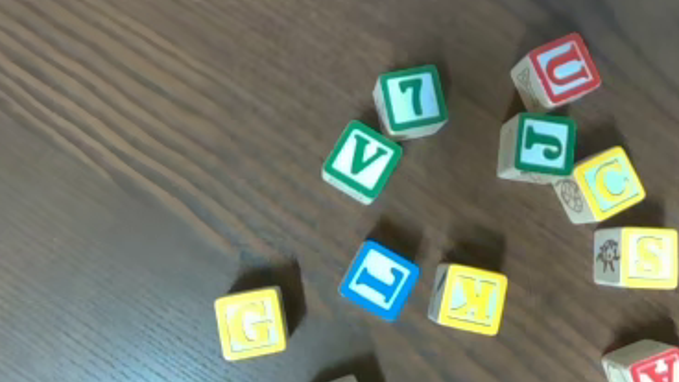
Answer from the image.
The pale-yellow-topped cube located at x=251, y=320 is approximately 0.032 metres in width.
